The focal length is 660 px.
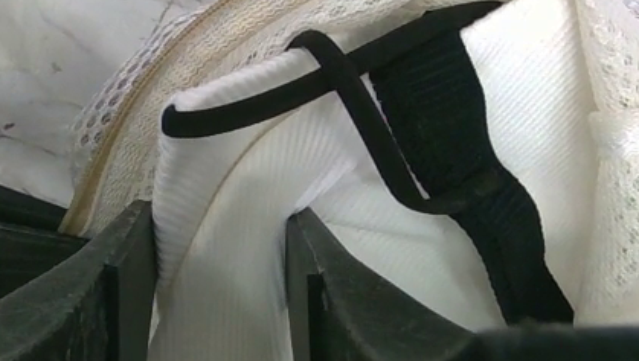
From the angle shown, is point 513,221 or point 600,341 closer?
point 600,341

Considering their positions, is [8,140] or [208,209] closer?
[208,209]

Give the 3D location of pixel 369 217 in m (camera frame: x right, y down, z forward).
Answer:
(0.011, 0.008, 0.148)

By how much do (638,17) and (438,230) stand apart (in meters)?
0.063

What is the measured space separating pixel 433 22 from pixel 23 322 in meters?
0.095

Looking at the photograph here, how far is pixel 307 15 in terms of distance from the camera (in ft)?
0.447

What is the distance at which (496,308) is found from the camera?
6.33 inches

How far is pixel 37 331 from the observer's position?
0.075m

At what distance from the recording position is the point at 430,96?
13.6cm

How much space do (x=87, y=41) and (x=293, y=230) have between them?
5.32 inches

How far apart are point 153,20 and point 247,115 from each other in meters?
0.115

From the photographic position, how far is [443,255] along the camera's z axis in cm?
15.5

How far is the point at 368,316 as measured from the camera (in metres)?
0.085

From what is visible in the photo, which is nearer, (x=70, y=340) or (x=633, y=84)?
(x=70, y=340)

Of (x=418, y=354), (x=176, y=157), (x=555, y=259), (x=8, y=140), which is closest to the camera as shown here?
(x=418, y=354)

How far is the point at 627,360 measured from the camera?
0.036 meters

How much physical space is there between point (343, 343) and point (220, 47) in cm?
8.0

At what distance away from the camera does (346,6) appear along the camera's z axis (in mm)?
137

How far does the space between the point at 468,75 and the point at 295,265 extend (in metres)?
0.053

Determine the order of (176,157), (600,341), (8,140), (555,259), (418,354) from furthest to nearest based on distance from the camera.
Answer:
(8,140)
(555,259)
(176,157)
(418,354)
(600,341)

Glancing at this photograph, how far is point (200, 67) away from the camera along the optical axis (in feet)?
0.449

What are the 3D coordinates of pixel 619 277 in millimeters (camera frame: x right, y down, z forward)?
(66, 21, 155)

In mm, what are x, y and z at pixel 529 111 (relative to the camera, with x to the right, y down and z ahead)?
(44, -15, 146)
